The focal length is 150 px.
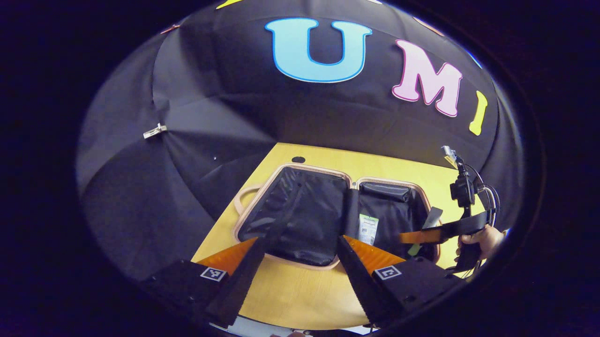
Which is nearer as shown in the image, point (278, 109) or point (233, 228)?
point (233, 228)

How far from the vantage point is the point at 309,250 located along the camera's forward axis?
0.271 meters

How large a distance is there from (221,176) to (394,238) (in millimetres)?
730

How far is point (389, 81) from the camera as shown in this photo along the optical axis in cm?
34.8

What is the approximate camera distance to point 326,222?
33.1cm

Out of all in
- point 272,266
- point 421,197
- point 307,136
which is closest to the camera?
point 272,266

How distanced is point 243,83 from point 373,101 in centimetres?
47.1

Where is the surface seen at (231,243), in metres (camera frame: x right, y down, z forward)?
(-0.162, 0.199, 0.296)

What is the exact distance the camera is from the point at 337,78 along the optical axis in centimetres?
38.0

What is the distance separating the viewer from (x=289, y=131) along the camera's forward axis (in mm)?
639

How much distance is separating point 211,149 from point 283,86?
1.380 ft

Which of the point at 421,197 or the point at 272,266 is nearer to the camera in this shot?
the point at 272,266

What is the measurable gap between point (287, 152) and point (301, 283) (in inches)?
22.88

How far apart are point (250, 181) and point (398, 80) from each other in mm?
675

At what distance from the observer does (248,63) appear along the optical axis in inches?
14.46

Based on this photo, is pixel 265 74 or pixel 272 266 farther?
pixel 265 74

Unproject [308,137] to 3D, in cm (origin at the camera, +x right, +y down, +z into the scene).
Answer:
(4.1, -16.9, 65.4)

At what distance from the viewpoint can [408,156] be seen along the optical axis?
581 mm

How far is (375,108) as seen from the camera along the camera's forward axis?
443mm

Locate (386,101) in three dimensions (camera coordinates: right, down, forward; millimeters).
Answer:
(309, -280, 409)

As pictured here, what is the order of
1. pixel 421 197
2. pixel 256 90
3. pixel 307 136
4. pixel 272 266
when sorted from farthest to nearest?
pixel 307 136, pixel 256 90, pixel 421 197, pixel 272 266

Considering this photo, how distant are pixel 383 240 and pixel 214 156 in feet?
2.376

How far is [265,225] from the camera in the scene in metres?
0.320
